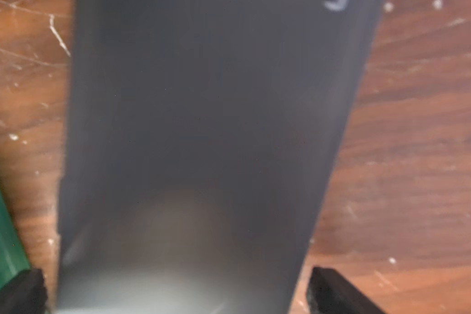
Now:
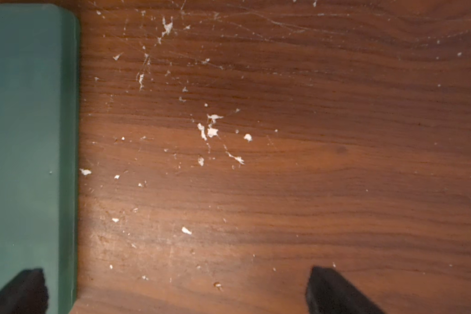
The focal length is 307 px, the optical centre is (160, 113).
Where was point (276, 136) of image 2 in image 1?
[394, 269]
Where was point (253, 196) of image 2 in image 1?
out of view
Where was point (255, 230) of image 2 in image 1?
out of view
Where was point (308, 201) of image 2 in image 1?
out of view
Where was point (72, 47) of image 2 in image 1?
out of view
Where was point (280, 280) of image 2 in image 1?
out of view
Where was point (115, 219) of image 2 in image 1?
out of view
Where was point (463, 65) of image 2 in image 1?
out of view
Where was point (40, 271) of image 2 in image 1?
on the gripper
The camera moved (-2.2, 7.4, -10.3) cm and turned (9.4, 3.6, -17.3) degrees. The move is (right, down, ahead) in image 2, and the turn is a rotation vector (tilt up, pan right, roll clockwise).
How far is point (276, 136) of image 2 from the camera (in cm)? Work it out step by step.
Match in image 1: (394, 269)
Lens distortion: small, but non-square pixels can throw off triangulation
Depth ≈ 20.1 cm
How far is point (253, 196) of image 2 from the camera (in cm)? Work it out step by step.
Match in image 1: out of view, so can't triangulate
Depth ≈ 20.4 cm
